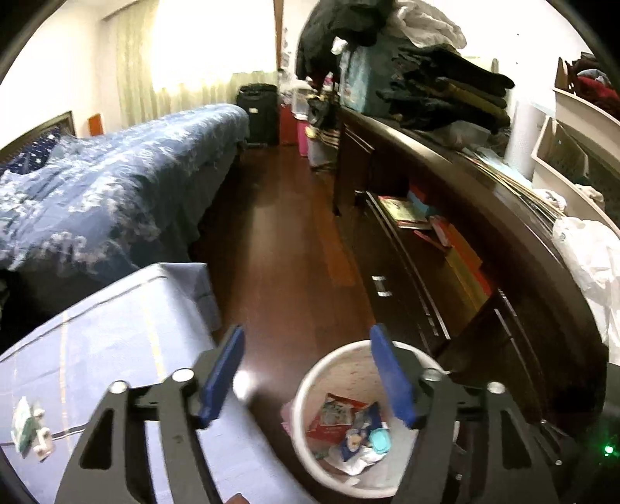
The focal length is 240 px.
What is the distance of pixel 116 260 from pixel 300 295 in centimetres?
68.2

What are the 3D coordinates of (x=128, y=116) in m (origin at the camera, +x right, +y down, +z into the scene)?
(-2.319, -1.949, 1.969)

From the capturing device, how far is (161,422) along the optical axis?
1.85 inches

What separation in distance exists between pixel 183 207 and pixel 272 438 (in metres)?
0.78

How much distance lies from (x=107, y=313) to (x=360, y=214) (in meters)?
0.85

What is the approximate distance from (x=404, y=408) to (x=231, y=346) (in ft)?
0.23

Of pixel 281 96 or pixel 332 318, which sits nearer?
pixel 332 318

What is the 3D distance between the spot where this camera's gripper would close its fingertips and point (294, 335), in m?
0.69

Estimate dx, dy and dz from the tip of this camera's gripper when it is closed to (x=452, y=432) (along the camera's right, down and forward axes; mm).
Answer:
(41, 11, -86)

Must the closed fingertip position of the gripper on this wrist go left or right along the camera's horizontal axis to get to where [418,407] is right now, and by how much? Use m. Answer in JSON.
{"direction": "right", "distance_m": 0.036}

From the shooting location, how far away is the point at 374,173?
75.4 centimetres

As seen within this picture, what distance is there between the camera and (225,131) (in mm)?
1022

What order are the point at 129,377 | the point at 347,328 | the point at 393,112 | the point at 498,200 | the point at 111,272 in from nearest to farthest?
the point at 129,377
the point at 498,200
the point at 111,272
the point at 393,112
the point at 347,328

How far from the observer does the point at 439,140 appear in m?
0.44

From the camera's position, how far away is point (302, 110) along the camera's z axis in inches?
72.16

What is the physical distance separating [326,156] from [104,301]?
185.9cm

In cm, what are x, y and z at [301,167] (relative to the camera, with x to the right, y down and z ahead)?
(-4.3, -86.2, 194.8)

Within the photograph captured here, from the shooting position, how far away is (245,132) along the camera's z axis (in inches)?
61.20

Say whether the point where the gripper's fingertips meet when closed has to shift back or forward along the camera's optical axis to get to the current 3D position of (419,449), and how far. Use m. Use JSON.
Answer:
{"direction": "back", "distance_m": 0.089}

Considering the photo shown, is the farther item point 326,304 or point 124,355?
point 326,304

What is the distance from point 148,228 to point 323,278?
2.315ft

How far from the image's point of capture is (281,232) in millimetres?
1225

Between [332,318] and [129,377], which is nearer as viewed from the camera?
[129,377]

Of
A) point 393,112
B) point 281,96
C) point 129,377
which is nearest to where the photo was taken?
point 129,377

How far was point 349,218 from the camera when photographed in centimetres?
104.2

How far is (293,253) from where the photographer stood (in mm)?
1107

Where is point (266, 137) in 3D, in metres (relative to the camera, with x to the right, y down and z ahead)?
(-0.427, -1.394, 2.281)
